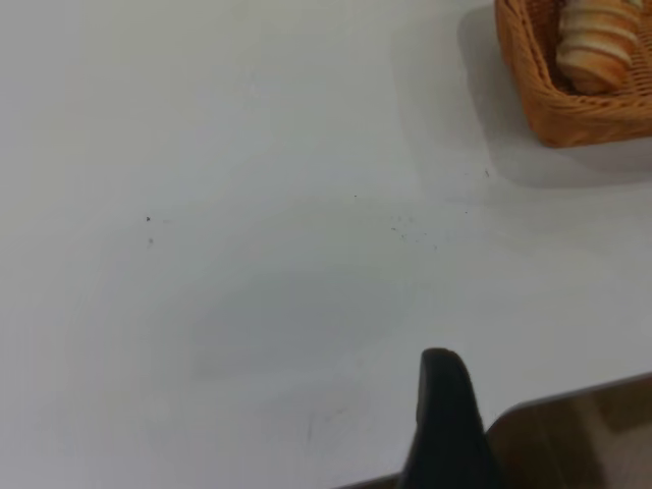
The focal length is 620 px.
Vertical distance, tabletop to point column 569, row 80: 2.1 cm
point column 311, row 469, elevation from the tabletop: 0.0 cm
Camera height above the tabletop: 41.9 cm
